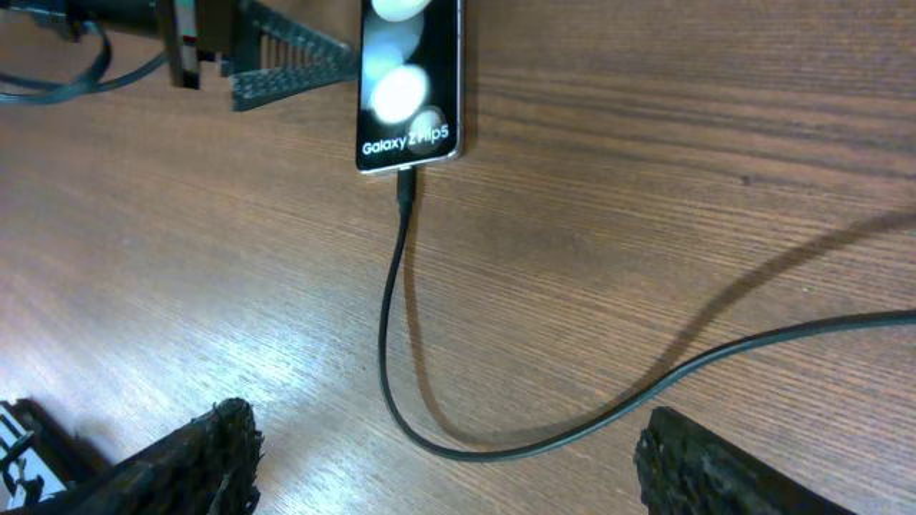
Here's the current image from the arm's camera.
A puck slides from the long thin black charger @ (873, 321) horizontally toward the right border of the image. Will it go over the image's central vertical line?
no
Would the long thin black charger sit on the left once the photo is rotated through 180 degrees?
yes
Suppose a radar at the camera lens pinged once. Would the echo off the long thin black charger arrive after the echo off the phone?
no
